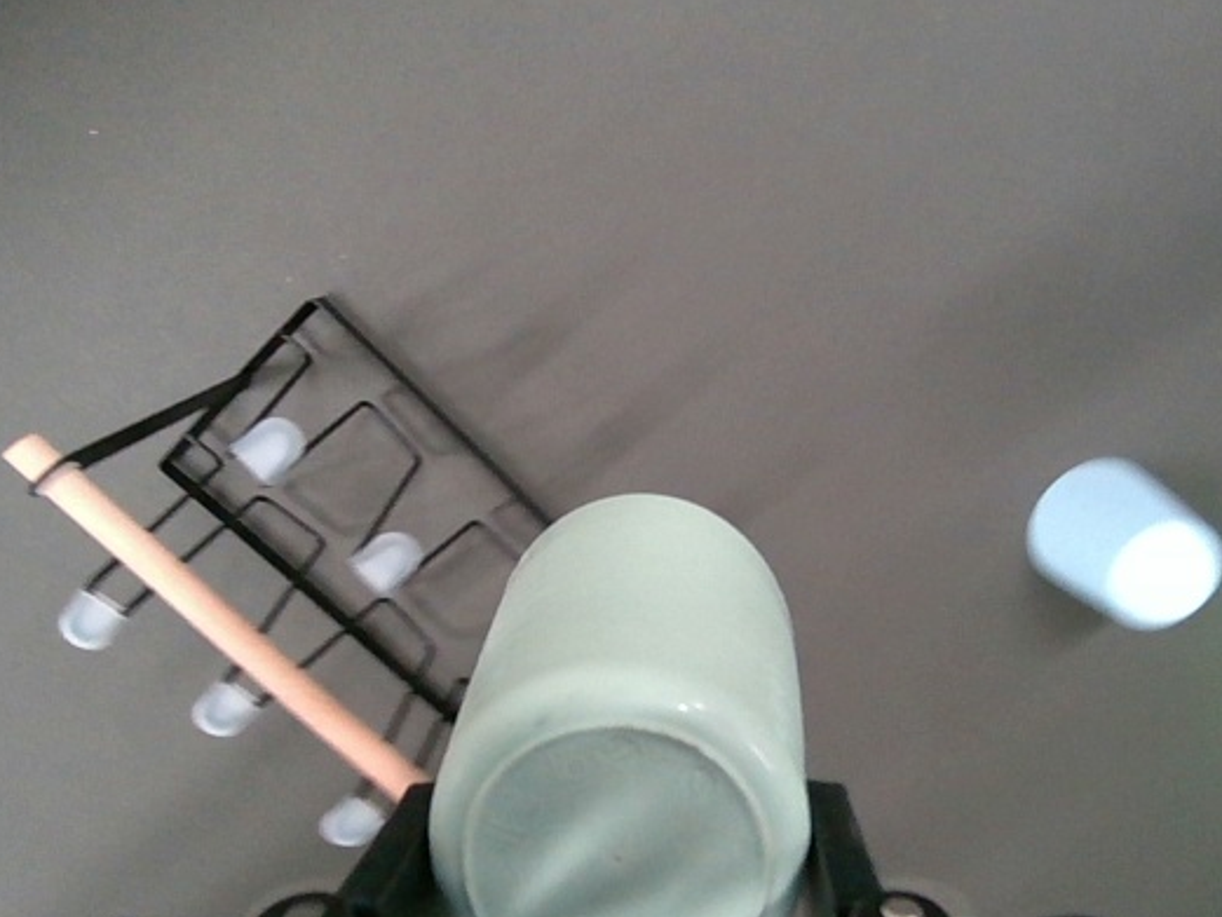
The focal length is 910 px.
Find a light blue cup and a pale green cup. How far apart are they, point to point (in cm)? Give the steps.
Light blue cup: pixel (1127, 547), depth ≈ 45.2 cm
Pale green cup: pixel (625, 749), depth ≈ 12.5 cm
Gap in the image plane ≈ 23.7 cm
Depth gap = 45.2 − 12.5 = 32.7 cm
Total distance = √(gap in the image plane² + depth gap²) = √(23.7² + 32.7²) = 40.4 cm
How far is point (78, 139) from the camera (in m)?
0.440
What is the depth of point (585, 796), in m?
0.127
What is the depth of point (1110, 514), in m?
0.475
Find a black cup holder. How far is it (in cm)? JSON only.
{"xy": [299, 575], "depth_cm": 51.5}
